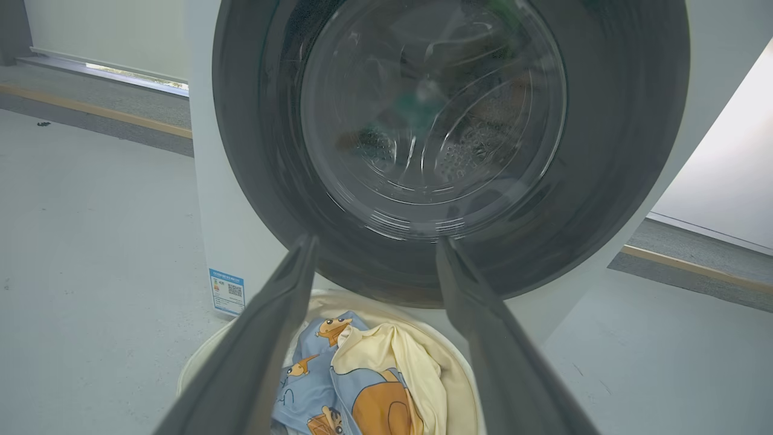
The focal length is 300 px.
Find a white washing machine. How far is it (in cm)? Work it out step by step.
Pixel: (409, 122)
Edges: (197, 176), (674, 176)
Size in the image = 674 - 197 = 477 px
Real size: about 60.9 cm
Distance = focal length * real size / size in the image = 300 * 60.9 / 477 = 38.3 cm
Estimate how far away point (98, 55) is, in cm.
123.8
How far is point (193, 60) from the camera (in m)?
0.345
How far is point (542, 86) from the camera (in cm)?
30.6
